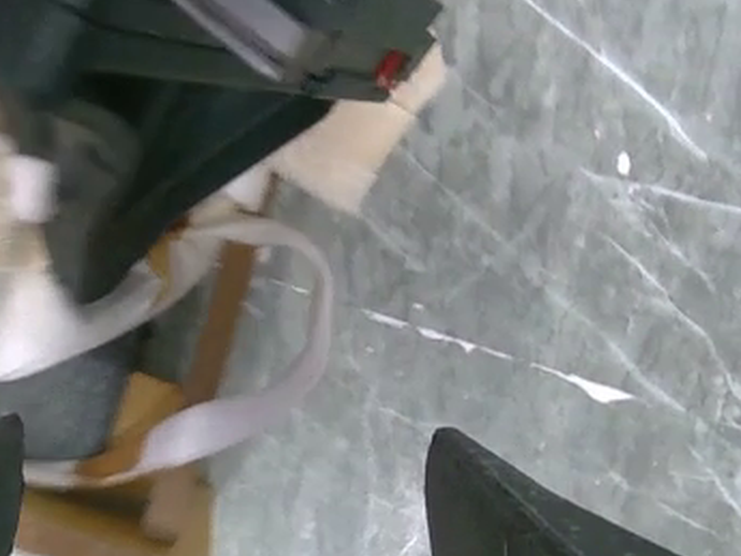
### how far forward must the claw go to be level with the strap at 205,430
35 mm

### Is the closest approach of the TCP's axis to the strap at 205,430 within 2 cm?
no

